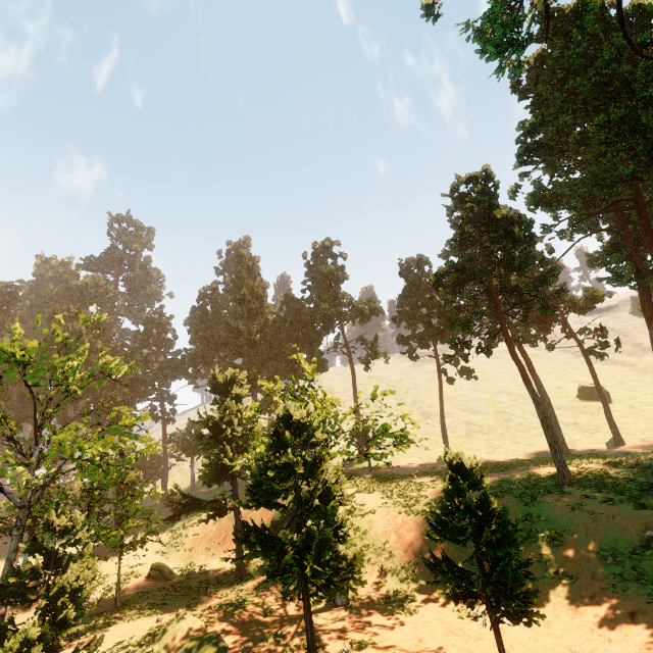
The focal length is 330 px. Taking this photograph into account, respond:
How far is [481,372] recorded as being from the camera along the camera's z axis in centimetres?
7538

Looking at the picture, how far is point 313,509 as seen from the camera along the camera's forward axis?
10898mm

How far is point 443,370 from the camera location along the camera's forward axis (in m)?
38.4

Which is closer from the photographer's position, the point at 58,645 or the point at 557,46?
the point at 58,645

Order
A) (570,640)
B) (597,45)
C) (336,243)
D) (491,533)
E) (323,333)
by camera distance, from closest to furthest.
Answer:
(491,533) < (570,640) < (597,45) < (323,333) < (336,243)

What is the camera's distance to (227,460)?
20.2 m

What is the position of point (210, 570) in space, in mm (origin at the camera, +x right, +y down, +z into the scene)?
(-8230, 17366, 23203)

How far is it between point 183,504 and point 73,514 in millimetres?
10864

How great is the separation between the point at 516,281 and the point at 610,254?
46.9ft

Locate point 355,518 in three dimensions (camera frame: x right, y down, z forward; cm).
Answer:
(193, 1277, 2167)

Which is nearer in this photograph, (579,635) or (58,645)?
(58,645)

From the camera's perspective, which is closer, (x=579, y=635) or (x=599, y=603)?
(x=579, y=635)

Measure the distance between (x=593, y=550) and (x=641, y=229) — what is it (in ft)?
70.2

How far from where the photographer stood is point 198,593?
1895 cm

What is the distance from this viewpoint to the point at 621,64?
73.7 ft

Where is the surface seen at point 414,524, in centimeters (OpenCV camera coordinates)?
(529, 1189, 1956)

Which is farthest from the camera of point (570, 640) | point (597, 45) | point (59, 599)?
point (597, 45)

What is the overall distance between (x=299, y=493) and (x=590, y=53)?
32051 millimetres

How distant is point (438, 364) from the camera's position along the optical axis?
123ft

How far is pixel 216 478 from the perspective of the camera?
23609 millimetres

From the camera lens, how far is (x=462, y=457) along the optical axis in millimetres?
10297

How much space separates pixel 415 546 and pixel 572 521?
7.82 meters

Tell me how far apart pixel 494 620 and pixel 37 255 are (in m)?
98.6
